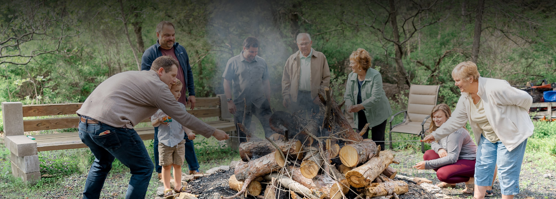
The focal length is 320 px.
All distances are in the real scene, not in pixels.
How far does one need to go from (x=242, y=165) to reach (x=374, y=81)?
1.88 meters

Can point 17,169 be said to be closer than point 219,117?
Yes

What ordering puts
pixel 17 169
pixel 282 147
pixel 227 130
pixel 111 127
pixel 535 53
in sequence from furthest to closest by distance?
pixel 535 53
pixel 227 130
pixel 17 169
pixel 282 147
pixel 111 127

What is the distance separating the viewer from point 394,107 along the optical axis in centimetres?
805

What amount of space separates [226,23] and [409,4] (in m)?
5.35

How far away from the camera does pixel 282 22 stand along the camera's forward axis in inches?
287

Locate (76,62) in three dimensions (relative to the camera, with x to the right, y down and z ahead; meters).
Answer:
(-5.50, -1.02, 8.73)

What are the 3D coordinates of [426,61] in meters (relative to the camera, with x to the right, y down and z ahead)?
(3.95, -1.01, 8.52)

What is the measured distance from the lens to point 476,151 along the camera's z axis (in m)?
2.87

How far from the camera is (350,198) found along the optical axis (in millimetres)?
2758

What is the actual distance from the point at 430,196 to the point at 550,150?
9.41 ft

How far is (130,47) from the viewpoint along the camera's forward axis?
9.27 meters

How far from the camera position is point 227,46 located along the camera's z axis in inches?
311

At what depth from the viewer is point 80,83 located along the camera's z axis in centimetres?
864

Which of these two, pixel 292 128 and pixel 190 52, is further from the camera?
pixel 190 52

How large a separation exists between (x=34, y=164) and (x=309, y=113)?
314 centimetres

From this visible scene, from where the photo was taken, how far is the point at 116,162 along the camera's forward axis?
438 centimetres

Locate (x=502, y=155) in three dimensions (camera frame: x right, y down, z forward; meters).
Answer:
(1.78, 0.44, 2.54)

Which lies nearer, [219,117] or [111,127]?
[111,127]

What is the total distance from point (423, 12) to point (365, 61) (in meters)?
6.87

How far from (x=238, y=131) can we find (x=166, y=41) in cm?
162

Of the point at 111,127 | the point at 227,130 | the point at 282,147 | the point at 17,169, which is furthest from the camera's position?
the point at 227,130

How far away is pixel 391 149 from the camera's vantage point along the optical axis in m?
5.38
